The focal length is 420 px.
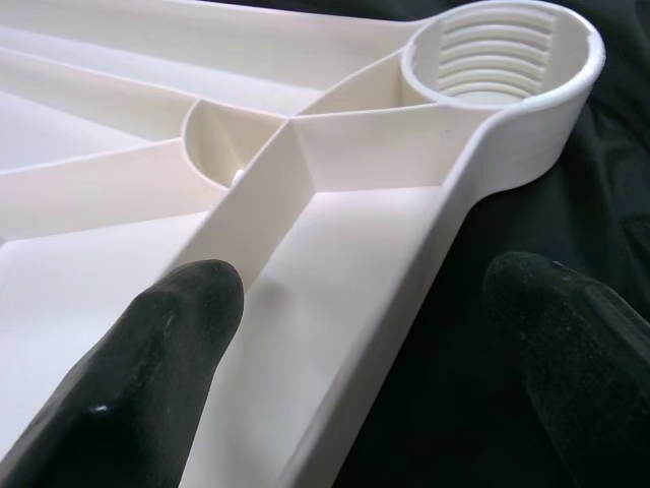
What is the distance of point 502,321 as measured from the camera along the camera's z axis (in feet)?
0.296

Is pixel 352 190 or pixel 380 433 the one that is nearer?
pixel 380 433

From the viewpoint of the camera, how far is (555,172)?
0.454ft

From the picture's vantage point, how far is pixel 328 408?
7.4cm

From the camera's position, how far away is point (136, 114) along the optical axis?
0.188 metres

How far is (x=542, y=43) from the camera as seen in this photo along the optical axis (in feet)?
0.440

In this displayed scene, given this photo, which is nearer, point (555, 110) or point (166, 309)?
point (166, 309)

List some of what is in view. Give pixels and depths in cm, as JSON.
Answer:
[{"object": "ribbed socket", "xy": [499, 62], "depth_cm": 14.3}]

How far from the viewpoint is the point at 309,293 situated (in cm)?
12.6

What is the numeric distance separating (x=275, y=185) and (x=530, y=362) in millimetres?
92

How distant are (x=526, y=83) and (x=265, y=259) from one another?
108mm

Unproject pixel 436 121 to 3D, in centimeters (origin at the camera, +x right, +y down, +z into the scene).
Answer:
(3.1, -3.5, 12.1)

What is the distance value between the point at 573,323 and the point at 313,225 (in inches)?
3.57

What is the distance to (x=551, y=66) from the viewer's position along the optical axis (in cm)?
13.4

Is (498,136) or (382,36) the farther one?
(382,36)

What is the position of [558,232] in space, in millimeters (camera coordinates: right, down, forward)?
(70, -3, 126)

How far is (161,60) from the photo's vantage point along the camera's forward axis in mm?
221

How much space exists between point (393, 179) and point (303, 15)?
84 mm
